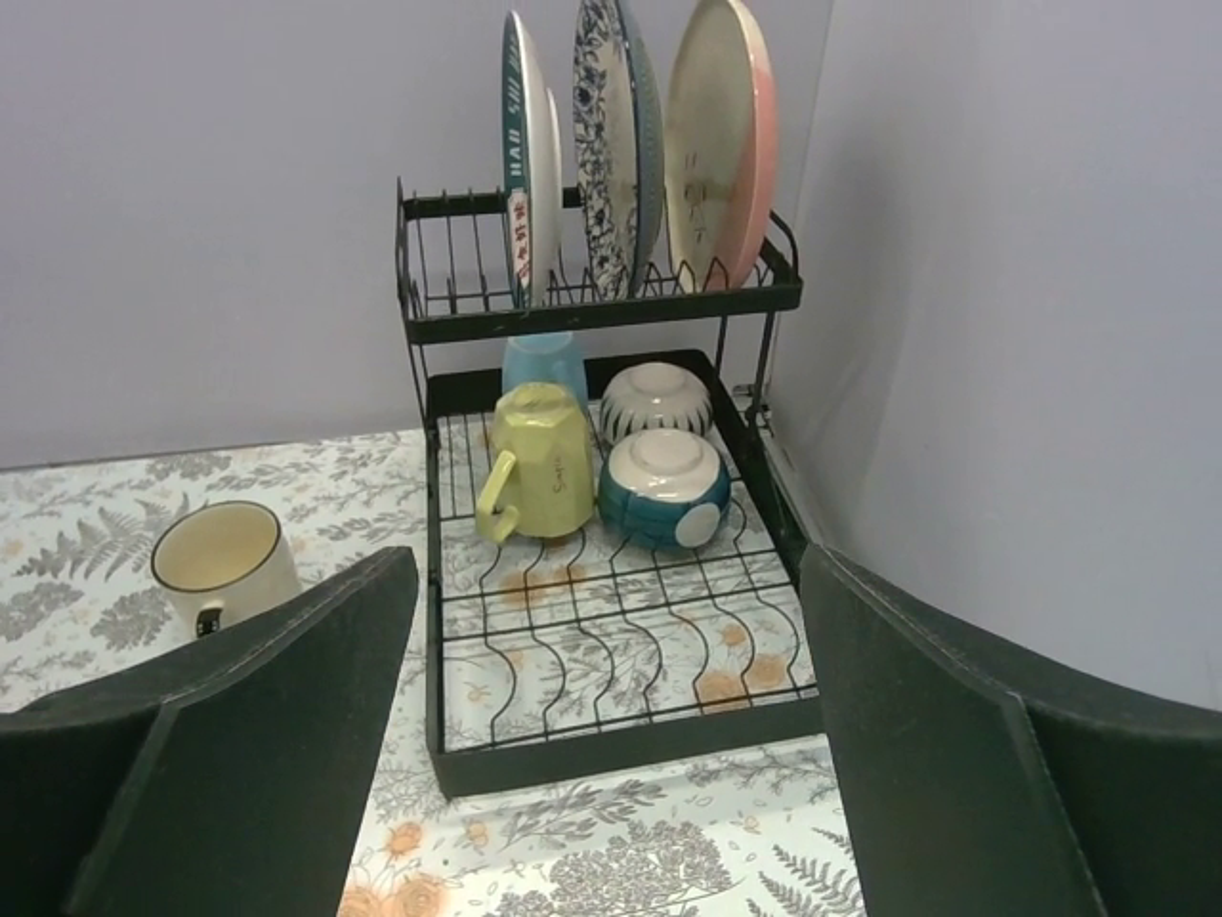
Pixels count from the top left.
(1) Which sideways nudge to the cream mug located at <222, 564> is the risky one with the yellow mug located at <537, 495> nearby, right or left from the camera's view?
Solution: right
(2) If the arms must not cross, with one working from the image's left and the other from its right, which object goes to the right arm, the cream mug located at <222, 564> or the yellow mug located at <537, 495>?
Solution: the yellow mug
